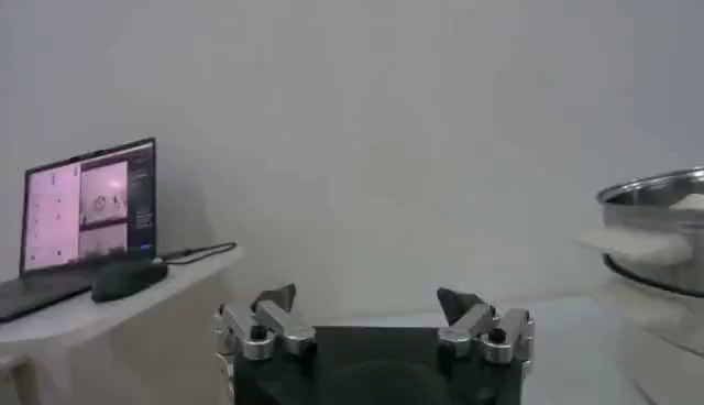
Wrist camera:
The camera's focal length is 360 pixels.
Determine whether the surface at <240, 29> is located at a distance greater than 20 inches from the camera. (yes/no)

yes

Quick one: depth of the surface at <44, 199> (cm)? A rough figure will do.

81 centimeters

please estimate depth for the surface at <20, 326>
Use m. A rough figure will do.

0.43 meters

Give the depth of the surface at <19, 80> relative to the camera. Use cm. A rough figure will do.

91 centimeters

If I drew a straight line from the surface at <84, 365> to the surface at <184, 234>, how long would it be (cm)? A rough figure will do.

49 centimeters

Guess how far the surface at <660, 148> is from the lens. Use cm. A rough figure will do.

61 centimeters

